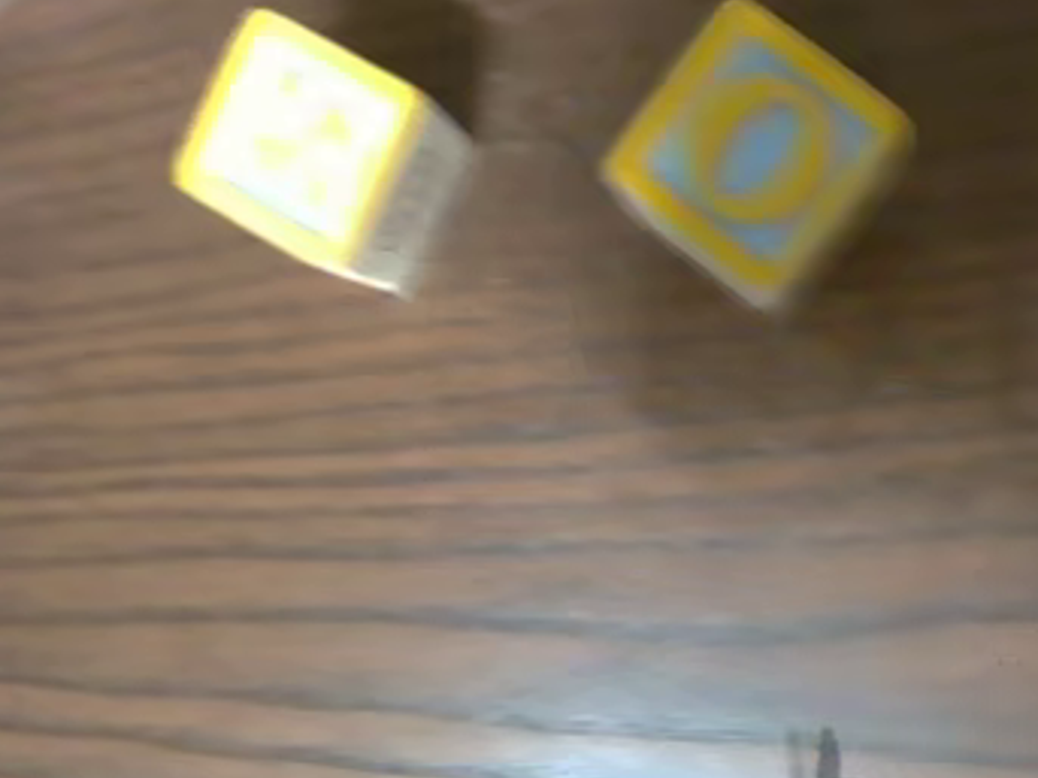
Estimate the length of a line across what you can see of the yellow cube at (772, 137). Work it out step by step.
Real span ≈ 3.1 cm
Endpoints: (687, 251), (832, 58)
Apparent span = √((832 − 687)² + (251 − 58)²) = 241 px
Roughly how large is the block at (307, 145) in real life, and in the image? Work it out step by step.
Real span ≈ 4.1 cm
Endpoints: (208, 94), (442, 215)
Apparent span = √((442 − 208)² + (215 − 94)²) = 263 px
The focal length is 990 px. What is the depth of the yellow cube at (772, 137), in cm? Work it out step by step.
Distance from the camera = focal length × real span ÷ apparent span = 990 × 3.1 ÷ 241 = 12.7 cm
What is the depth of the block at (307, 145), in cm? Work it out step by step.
Distance from the camera = focal length × real span ÷ apparent span = 990 × 4.1 ÷ 263 = 15.4 cm
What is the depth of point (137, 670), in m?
0.198
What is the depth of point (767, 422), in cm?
16.7
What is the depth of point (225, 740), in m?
0.196
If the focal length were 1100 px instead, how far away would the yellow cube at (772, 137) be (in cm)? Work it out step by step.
Distance from the camera = focal length × real span ÷ apparent span = 1100 × 3.1 ÷ 241 = 14.1 cm
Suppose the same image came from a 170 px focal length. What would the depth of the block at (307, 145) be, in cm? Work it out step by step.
Distance from the camera = focal length × real span ÷ apparent span = 170 × 4.1 ÷ 263 = 2.7 cm
